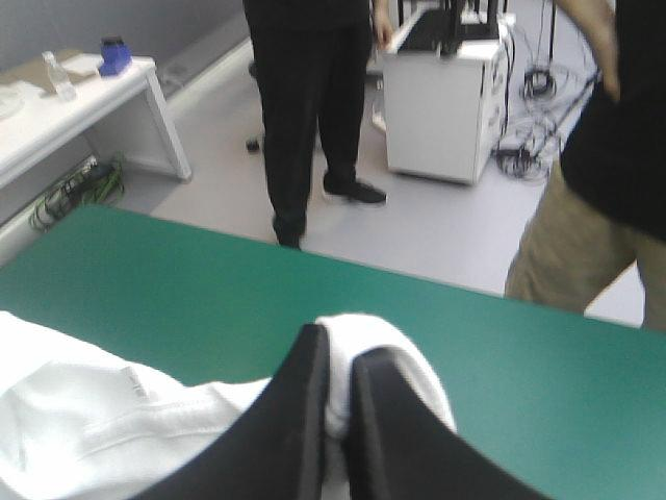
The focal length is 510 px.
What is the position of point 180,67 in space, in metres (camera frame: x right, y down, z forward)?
(-0.974, -1.023, 3.335)

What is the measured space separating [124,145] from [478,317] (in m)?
2.347

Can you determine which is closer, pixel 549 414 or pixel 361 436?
pixel 361 436

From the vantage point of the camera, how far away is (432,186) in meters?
2.272

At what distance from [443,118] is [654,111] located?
1.462 metres

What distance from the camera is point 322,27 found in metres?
1.415

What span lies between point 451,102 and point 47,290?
65.19 inches

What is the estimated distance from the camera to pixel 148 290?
2.591 feet

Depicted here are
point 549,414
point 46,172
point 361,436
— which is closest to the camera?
point 361,436

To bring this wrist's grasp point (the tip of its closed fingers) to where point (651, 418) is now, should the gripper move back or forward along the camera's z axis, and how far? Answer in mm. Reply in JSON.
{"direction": "forward", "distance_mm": 425}

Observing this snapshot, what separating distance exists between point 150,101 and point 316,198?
83.8 centimetres

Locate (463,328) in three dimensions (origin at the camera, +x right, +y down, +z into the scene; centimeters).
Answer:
(17.0, 13.2, 66.4)

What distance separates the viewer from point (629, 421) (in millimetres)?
549

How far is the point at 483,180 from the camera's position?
2.264 metres

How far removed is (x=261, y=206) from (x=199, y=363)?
1.690 meters

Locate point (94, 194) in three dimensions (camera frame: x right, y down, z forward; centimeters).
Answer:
(-115.0, -15.3, 250.9)

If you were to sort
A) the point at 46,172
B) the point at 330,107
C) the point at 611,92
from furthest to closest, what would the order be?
the point at 46,172 → the point at 330,107 → the point at 611,92

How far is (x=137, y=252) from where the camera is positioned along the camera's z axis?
34.02 inches

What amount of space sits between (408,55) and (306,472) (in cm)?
208.9

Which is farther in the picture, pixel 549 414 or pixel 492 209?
pixel 492 209

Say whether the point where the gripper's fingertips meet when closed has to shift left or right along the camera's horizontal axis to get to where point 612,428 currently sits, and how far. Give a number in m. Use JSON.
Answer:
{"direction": "right", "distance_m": 0.294}

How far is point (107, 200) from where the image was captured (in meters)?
2.544

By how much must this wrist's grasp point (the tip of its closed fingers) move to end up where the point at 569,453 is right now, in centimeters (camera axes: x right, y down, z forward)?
(24.3, 20.2, 41.1)

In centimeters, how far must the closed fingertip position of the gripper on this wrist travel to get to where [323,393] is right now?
3.1

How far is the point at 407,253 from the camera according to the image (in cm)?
196.8

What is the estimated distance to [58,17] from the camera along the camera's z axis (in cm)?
244.8

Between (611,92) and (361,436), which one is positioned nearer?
(361,436)
